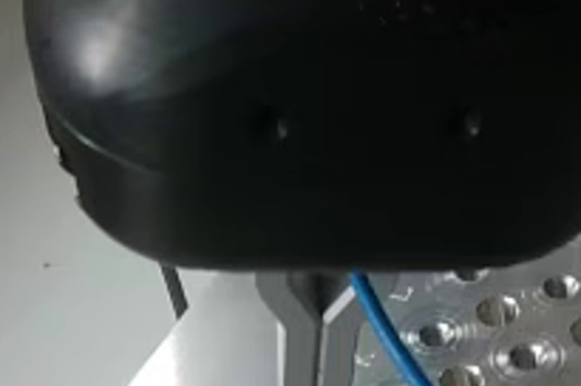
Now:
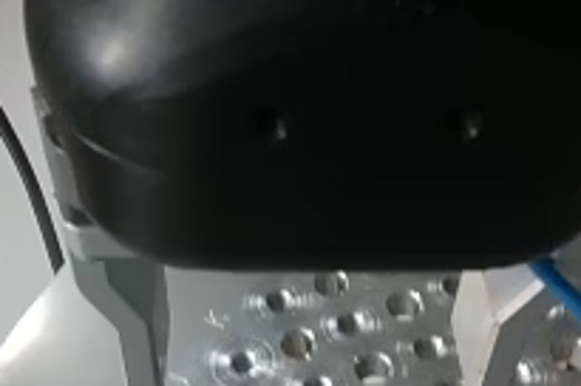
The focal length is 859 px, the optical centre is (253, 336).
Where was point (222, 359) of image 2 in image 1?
out of view
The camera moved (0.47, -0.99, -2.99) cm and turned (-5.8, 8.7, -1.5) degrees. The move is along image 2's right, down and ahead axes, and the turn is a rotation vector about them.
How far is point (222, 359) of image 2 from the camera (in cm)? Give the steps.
Same point in image 1: out of view, so can't triangulate
Depth by eye ≈ 21.2 cm
